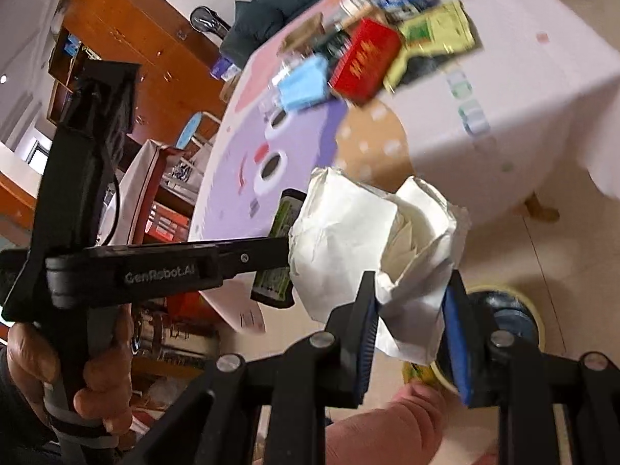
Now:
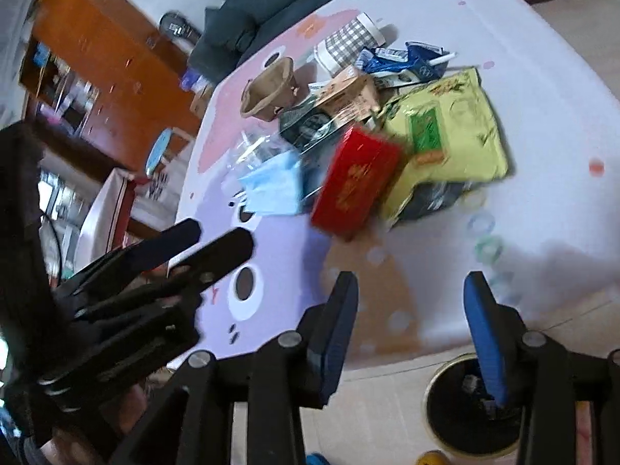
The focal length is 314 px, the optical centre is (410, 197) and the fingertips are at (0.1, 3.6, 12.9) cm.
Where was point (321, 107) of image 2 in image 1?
[344, 29]
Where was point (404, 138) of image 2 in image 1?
[402, 33]
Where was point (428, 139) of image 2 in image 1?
[420, 34]
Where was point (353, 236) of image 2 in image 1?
[363, 104]
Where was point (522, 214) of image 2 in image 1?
[486, 68]
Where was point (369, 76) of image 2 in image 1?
[381, 9]
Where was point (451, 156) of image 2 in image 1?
[435, 40]
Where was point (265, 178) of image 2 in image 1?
[298, 77]
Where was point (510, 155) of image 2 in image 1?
[478, 38]
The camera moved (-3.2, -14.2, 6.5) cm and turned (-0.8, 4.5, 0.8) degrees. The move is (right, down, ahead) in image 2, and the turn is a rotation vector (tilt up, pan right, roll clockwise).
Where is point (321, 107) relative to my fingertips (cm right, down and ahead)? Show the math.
Same point in image 1: (344, 29)
Lens distortion: too large to triangulate
Depth by eye: about 30.2 cm
Right of the camera: about -9.2 cm
Down from the camera: about -9.2 cm
Offset = (right, down, depth) - fingertips = (-9.2, -9.2, 30.2) - (0.1, 3.6, 12.9) = (-9.3, -12.8, 17.3) cm
Would closing now pinch that exact spot? no
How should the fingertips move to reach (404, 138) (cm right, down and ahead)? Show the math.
Same point in image 1: (402, 33)
Lens distortion: too large to triangulate
Depth by eye: about 26.2 cm
Right of the camera = (x - centre x) * depth / focal length = (404 - 410) * 26.2 / 314 = -0.5 cm
Down from the camera = (y - centre y) * depth / focal length = (138 - 197) * 26.2 / 314 = -4.9 cm
Offset = (right, down, depth) - fingertips = (-0.5, -4.9, 26.2) - (0.1, 3.6, 12.9) = (-0.6, -8.5, 13.3) cm
Would closing now pinch that exact spot? no
